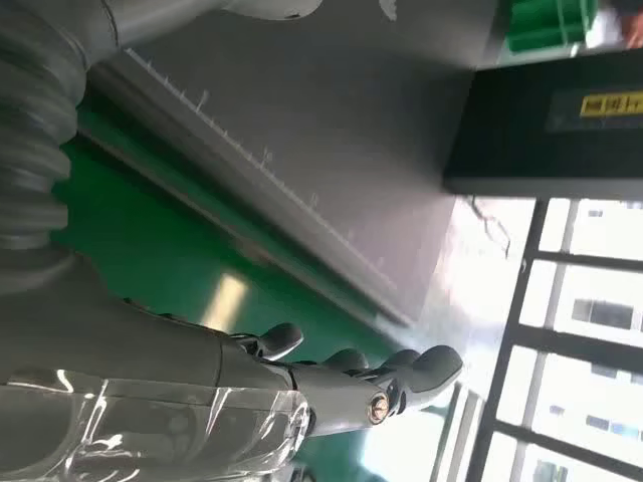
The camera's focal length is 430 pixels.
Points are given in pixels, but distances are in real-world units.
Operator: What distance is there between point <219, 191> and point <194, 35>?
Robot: Around 8.4 centimetres.
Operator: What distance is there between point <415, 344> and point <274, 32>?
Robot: Around 35.7 centimetres.
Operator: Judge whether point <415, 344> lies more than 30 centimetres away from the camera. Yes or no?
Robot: Yes.
